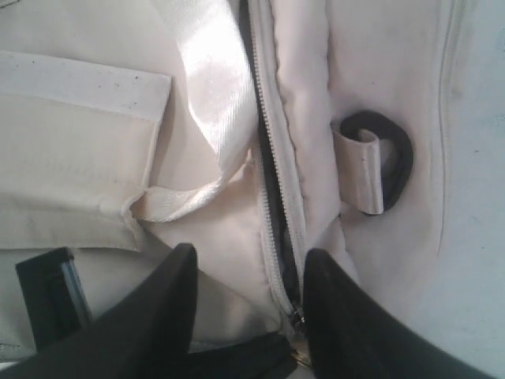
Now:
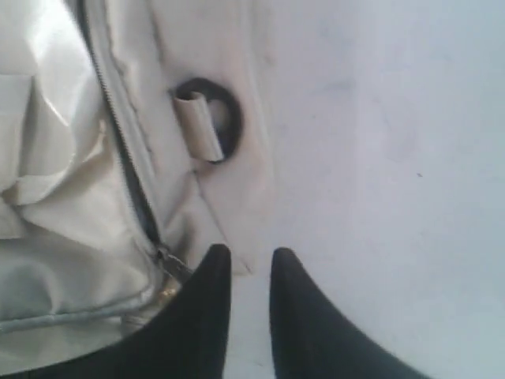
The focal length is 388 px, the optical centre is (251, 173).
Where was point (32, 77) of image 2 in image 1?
[173, 79]
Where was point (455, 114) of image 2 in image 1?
out of view
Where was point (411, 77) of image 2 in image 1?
out of view
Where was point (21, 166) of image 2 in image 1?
[151, 176]
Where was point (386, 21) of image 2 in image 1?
out of view
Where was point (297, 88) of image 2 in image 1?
[460, 112]
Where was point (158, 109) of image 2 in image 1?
[319, 148]
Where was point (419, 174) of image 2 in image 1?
out of view
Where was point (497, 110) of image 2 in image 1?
out of view
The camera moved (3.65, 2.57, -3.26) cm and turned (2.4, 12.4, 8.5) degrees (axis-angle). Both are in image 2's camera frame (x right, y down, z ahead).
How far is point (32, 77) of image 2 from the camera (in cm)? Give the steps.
Same point in image 1: (173, 79)
Lens distortion: small
With the camera's turn undone = (173, 79) rotated by (-2.4, -12.4, -8.5) degrees = (68, 110)
Parallax in x = 68 - 32 = 36 px
Pixels from centre = 68 - 251 = -183 px
Depth = (focal length * move right - pixels from centre * move ahead) / parallax = (388 * 3.65 - (-183) * (-3.26)) / 36 = (1416.2 - 596.58) / 36 = 819.62 / 36 = 22.8 cm
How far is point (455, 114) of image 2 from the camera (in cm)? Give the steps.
Same point in image 1: out of view, so can't triangulate
Depth ≈ 32.1 cm
